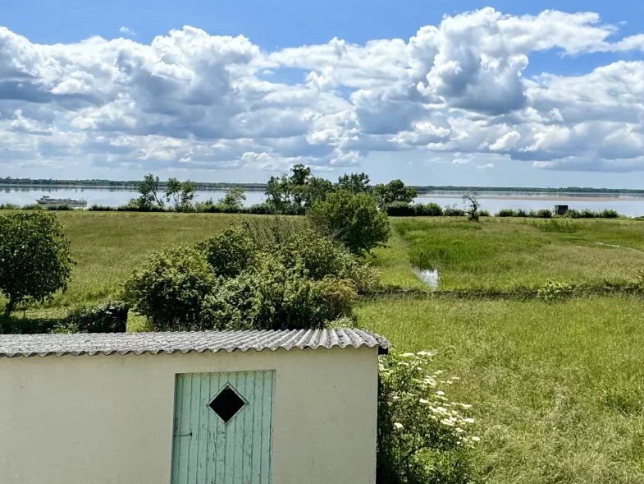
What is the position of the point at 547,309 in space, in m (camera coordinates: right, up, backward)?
(10.18, -2.94, -28.83)

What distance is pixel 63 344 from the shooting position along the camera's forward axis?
29.5ft

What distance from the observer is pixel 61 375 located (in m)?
8.37

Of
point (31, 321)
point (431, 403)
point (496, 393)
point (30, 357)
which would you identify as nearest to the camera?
point (30, 357)

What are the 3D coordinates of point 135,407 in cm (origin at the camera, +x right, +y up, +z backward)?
(-204, -182, -848)

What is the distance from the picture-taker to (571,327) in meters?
24.8

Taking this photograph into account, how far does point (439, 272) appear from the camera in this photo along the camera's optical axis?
43378 millimetres

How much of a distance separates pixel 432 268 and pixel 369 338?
38.3 meters

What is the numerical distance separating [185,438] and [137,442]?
53cm

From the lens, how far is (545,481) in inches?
487

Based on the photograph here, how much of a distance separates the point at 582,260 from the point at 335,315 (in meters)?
28.4

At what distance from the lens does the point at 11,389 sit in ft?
27.4

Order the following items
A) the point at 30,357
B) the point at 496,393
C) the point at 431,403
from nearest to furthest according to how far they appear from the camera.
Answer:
the point at 30,357, the point at 431,403, the point at 496,393

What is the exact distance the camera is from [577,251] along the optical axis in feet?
162

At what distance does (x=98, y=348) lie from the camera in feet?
27.9

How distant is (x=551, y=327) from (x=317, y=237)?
545 inches

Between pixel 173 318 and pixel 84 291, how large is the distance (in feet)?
59.2

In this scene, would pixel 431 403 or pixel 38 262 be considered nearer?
pixel 431 403

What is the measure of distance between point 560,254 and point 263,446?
42.5 m

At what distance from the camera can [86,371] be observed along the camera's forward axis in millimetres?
8400

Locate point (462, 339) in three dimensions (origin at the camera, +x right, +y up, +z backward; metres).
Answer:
(5.13, -3.36, -23.59)

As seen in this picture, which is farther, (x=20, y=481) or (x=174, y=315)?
(x=174, y=315)

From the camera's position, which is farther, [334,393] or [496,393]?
[496,393]
